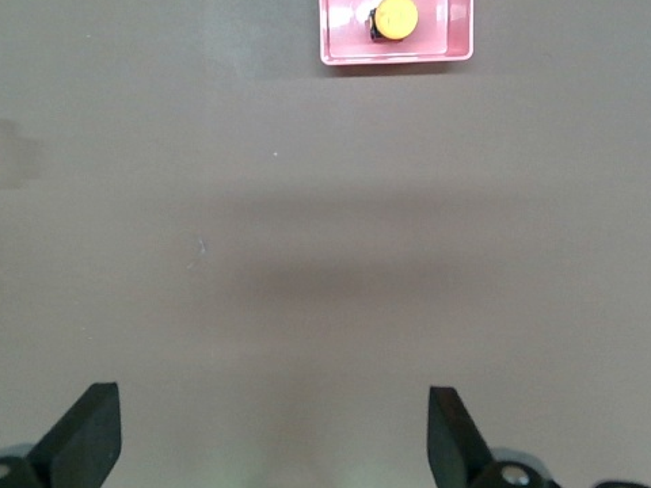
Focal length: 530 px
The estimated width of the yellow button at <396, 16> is 0.040 metres.
